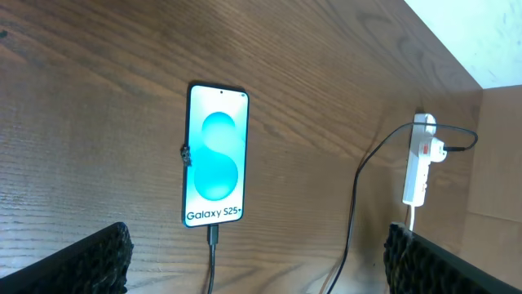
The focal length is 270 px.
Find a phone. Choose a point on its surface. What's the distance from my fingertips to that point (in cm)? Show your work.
Where the fingertips would meet: pixel (260, 241), depth ~ 9.5 cm
Phone: pixel (216, 123), depth ~ 30.0 cm
Forward = object depth - fingertip depth = 30.0 - 9.5 = 20.5 cm
Right of the fingertips ~ -5.2 cm
Down from the fingertips ~ -6.0 cm
Distance = sqrt(forward**2 + right**2 + down**2) = sqrt(20.5**2 + (-5.2)**2 + (-6.0)**2) = 22.0 cm
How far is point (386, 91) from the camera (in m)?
0.52
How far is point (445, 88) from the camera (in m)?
0.69
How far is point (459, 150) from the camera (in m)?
0.76
